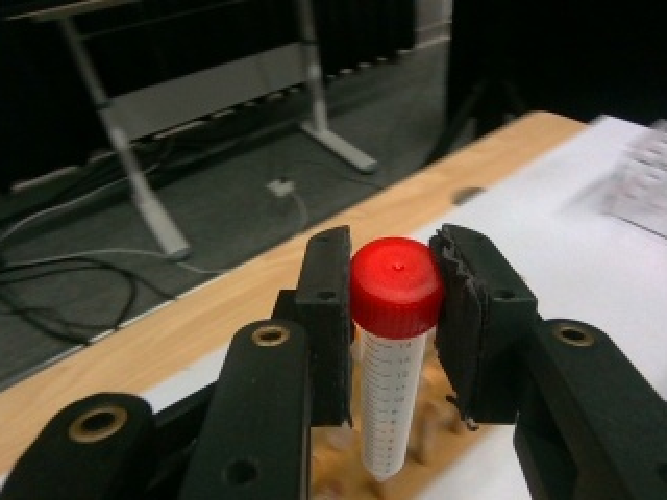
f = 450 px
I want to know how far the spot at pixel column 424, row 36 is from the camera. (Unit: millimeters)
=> 2593 millimeters.
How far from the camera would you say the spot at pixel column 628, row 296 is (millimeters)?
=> The depth is 360 millimeters.
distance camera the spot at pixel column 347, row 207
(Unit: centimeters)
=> Looks like 151.6 centimeters.
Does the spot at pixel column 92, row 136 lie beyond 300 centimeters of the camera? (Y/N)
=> N.
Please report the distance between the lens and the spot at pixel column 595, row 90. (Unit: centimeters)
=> Maybe 123.4 centimeters.
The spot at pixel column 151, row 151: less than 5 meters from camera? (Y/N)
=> Y.
